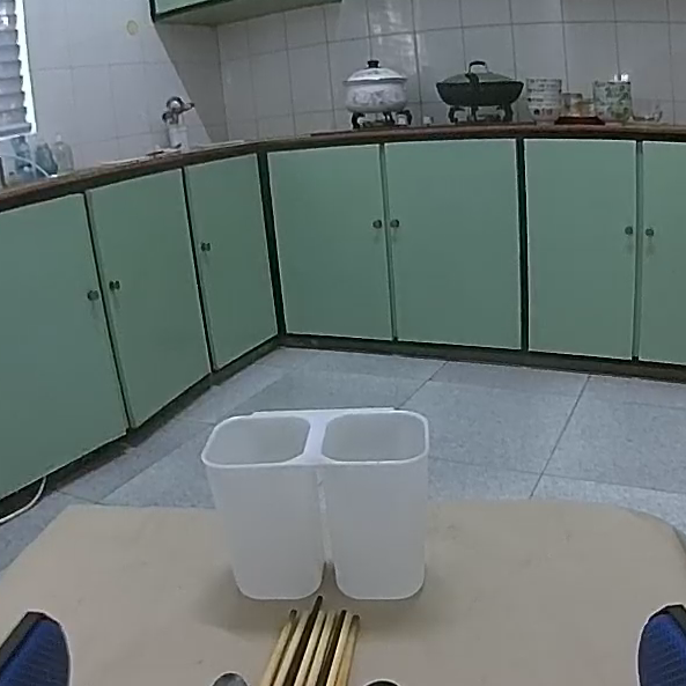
(1) The white two-compartment holder seen at (304, 487) — how wide is it in reality?
Solution: about 143 millimetres
(2) How far into the scene is the white two-compartment holder seen at (304, 487), counting from the camera?
Solution: about 462 millimetres
